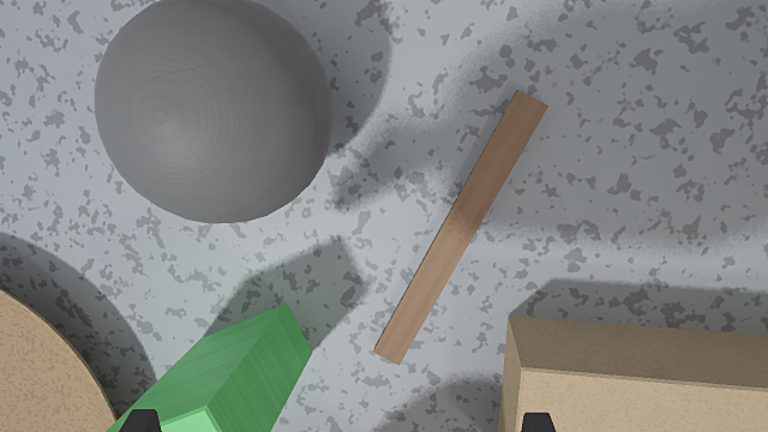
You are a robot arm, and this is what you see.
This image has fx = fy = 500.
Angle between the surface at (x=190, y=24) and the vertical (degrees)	49
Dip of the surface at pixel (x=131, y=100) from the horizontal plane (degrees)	14
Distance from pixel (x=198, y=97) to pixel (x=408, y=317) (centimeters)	11.1
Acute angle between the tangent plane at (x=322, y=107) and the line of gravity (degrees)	11
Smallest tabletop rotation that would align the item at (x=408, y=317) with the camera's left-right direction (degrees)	64
